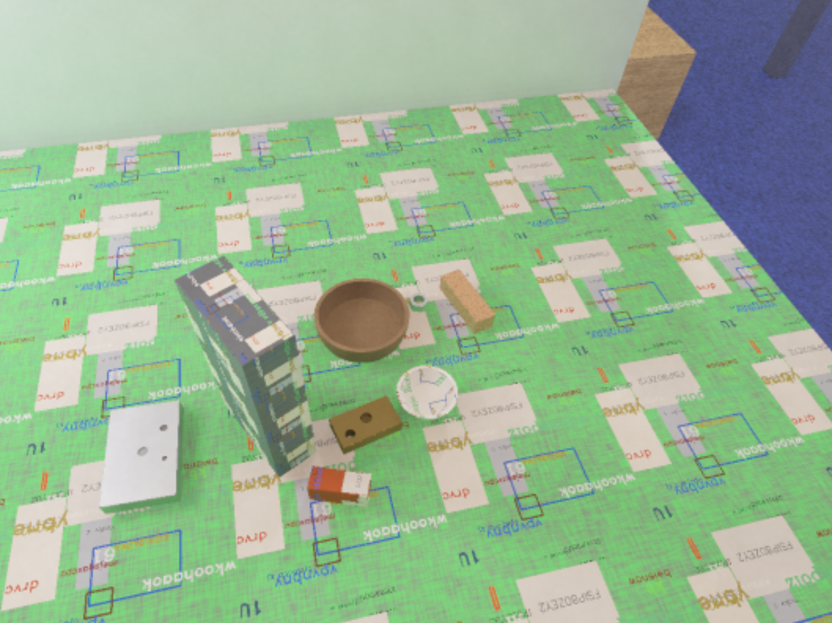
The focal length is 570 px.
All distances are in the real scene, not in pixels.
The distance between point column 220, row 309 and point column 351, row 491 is 7.5 in.
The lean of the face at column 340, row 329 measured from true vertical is 90°.
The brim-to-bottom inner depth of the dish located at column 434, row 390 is 0.6 in.
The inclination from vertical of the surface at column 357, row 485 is 89°.
